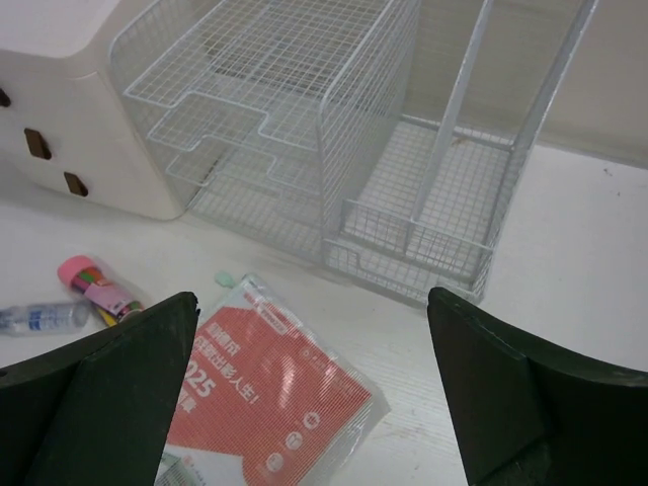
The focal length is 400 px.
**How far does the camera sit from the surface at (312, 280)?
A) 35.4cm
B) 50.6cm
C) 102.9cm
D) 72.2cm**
B)

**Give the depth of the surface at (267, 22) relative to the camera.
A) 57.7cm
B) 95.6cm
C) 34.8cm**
A)

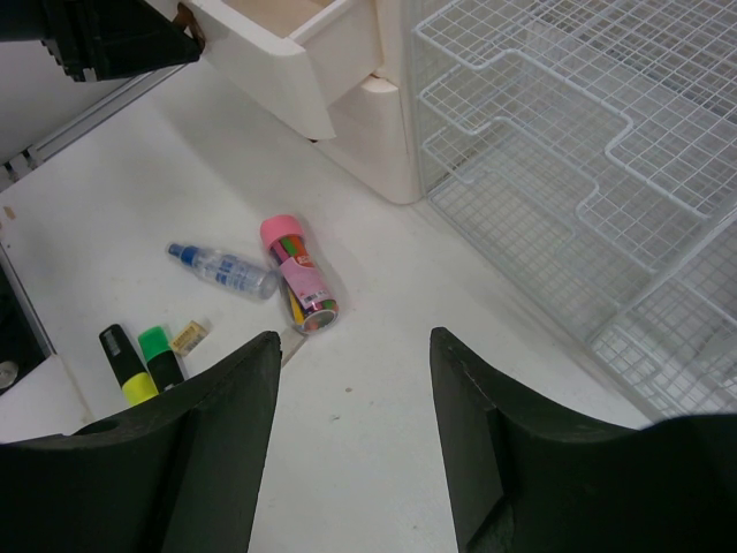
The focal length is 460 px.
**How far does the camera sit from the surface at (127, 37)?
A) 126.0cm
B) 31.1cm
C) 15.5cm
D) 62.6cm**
B)

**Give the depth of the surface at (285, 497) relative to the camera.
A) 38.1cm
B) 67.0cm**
A)

